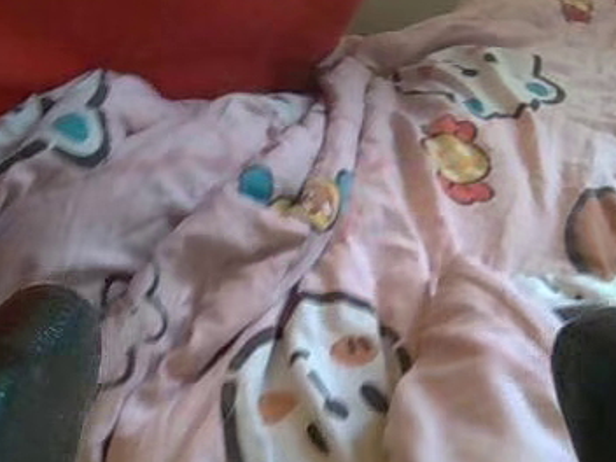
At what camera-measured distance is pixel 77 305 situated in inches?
3.68

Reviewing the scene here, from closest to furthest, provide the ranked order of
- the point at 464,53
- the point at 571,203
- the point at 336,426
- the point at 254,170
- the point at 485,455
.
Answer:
1. the point at 485,455
2. the point at 336,426
3. the point at 254,170
4. the point at 571,203
5. the point at 464,53

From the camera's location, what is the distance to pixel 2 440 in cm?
6.4

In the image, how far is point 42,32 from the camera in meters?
0.453

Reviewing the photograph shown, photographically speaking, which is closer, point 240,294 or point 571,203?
point 240,294

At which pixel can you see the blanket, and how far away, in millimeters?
[413, 280], 533 millimeters

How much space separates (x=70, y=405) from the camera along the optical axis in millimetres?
89

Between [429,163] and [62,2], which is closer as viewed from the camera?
[62,2]

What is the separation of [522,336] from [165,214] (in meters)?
0.241

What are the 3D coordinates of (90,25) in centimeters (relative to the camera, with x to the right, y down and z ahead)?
(-14.9, -13.9, 48.7)

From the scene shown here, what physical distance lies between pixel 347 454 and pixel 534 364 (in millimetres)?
120

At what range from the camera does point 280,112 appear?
0.661 m

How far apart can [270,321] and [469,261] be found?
0.145m

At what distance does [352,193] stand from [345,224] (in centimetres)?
4.0

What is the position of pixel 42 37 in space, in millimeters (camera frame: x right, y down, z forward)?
(-171, -123, 458)

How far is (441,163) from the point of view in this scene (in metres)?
0.692

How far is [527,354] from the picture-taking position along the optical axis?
0.415m

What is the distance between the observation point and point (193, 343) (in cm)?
44.1
